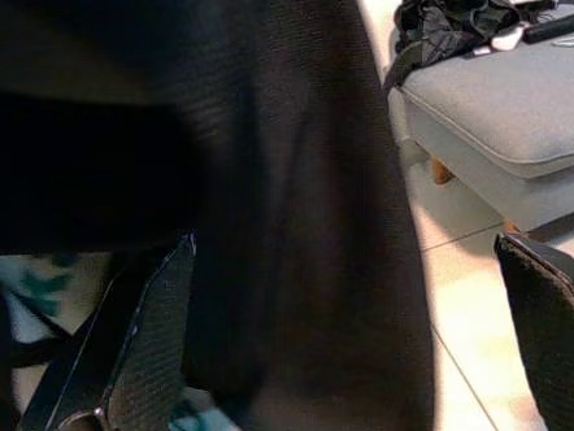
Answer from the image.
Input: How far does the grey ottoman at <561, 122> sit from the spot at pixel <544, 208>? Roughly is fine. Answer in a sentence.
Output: Measured in 3D, the distance from the spot at pixel <544, 208> to the grey ottoman at <561, 122> is 6 inches.
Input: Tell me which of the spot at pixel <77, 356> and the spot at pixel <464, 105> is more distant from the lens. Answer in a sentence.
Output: Of the spot at pixel <77, 356> and the spot at pixel <464, 105>, the more remote from the camera is the spot at pixel <464, 105>.
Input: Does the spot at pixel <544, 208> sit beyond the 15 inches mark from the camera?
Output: Yes
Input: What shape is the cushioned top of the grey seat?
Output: It looks like a flat, boxy slab with a rounded corner.
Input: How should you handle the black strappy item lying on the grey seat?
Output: Grip a thick fold and lift slowly, keeping loose straps from snagging.
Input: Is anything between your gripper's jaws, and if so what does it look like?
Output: A dark, blurry, fabric-like thing hangs very close to the camera between the jaws, but I can't tell whether they're touching it.
